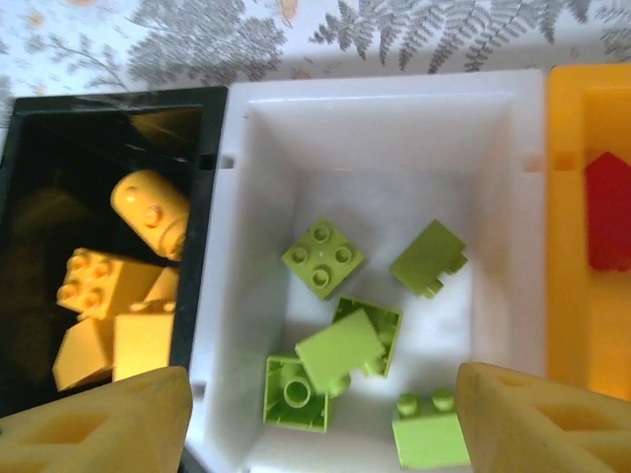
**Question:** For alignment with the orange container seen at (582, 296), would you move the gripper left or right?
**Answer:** Right for the orange container seen at (582, 296).

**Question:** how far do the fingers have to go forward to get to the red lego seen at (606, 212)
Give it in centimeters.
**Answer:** It's 7.6 centimeters.

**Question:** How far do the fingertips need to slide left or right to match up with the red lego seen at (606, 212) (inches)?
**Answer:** Roughly 4.7 inches to the right.

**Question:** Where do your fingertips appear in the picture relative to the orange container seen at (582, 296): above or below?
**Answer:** The fingertips appear below the orange container seen at (582, 296) in the picture.

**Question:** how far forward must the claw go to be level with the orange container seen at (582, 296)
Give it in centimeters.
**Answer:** About 2.8 centimeters along the axis.

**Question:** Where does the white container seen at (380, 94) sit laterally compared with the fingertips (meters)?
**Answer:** Approximately 0.023 meters to the right.

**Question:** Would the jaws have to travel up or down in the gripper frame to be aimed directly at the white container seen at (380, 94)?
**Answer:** The gripper should go up.

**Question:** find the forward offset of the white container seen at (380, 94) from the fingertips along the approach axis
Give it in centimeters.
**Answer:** 8.4 centimeters along the approach axis.

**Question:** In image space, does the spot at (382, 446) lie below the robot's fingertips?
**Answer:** Yes.

